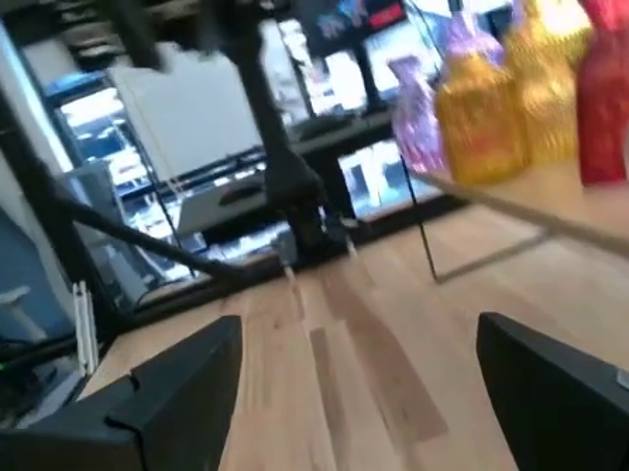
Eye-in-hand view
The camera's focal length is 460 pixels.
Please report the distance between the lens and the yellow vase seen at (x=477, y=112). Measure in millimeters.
331 mm.

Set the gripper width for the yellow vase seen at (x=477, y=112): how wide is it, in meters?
0.056 m.

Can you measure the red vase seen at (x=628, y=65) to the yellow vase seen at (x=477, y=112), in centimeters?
10.2 cm.

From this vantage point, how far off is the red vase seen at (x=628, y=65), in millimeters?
242 mm.

